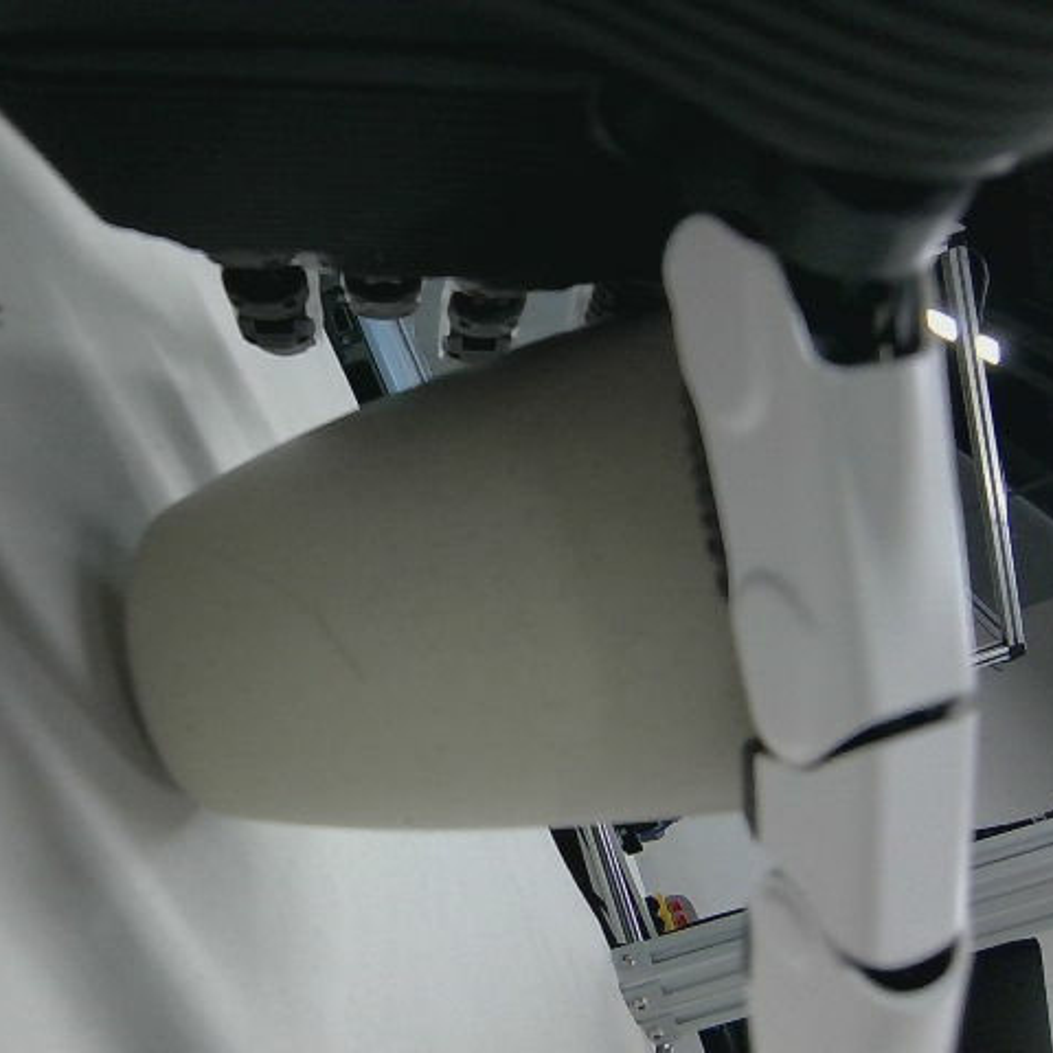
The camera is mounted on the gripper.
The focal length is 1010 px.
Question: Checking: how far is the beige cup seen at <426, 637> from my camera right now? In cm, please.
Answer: The camera is 11.3 cm from the beige cup seen at <426, 637>.

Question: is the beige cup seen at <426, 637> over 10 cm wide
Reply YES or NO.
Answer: NO

